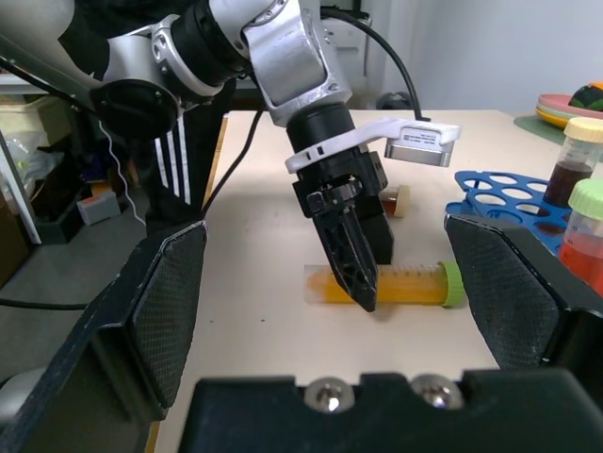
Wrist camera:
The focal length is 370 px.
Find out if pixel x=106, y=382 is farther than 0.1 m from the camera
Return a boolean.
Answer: false
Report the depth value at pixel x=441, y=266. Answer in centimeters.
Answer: Approximately 26.8 cm.
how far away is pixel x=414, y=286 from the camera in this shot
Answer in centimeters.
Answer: 26.1 cm or so.
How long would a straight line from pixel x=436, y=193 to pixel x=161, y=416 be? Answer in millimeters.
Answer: Roughly 409 mm.
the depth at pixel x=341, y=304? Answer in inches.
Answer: 10.9 in from the camera.
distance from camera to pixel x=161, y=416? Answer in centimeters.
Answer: Roughly 7.3 cm.
